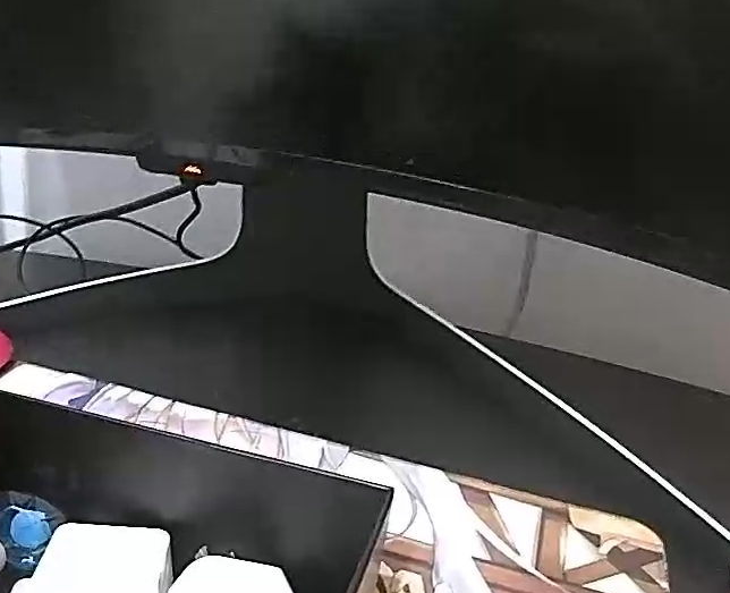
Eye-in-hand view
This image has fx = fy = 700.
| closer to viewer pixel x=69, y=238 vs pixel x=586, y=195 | Pixel x=586, y=195. |
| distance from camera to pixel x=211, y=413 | 37.3 cm. |
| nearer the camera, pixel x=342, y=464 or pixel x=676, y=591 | Pixel x=676, y=591. |
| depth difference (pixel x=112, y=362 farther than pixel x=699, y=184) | 13.9 cm. |
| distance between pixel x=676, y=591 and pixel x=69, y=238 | 52.2 cm. |
